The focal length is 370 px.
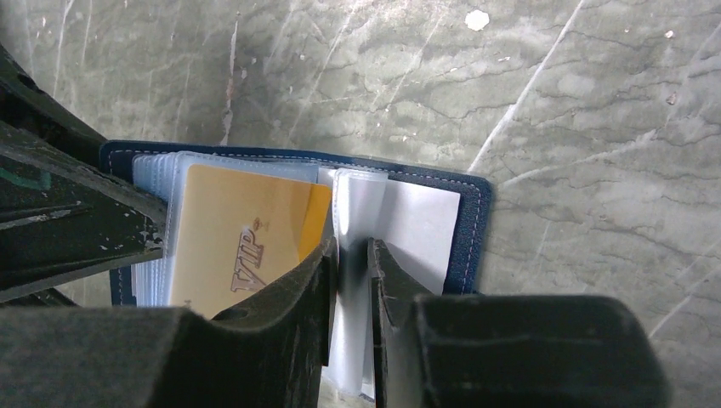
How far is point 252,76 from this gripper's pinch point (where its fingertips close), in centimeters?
9.9

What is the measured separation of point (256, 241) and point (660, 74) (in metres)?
0.145

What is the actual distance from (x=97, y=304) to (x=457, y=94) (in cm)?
30.4

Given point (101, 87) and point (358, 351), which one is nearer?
point (358, 351)

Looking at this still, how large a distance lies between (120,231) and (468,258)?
0.416 ft

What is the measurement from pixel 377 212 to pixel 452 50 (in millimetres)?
67

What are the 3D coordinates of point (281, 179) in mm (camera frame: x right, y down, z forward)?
(-33, -9, 144)

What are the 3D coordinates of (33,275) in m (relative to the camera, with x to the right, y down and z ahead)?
(-0.114, 0.025, 0.124)

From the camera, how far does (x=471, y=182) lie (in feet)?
0.444

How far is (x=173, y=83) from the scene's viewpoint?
0.677ft

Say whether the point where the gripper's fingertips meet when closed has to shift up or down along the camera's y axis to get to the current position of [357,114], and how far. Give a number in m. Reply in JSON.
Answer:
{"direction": "up", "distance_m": 0.055}

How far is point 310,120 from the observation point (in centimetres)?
16.6

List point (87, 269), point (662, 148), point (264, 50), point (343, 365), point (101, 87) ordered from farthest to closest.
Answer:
point (101, 87), point (264, 50), point (343, 365), point (87, 269), point (662, 148)

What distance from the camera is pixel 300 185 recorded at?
14.7 centimetres

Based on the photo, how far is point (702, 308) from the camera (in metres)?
0.108

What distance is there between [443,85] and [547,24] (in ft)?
0.125

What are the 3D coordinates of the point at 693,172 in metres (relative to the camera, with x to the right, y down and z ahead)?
(0.094, -0.009, 0.106)

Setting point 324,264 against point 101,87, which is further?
point 101,87

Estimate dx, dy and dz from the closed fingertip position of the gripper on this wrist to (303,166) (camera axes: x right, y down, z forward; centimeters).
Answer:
(-2.2, -3.4, 1.2)

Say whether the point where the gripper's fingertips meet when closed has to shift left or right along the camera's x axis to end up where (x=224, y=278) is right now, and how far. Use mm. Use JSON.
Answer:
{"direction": "left", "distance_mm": 51}

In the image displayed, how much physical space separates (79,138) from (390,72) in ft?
0.395

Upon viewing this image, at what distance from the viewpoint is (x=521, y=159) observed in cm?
12.7

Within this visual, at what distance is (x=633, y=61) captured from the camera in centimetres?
10.9

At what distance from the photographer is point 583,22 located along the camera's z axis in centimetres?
11.4

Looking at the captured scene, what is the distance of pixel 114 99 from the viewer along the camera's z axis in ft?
0.773

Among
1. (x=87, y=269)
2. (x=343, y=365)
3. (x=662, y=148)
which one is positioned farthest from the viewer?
(x=343, y=365)
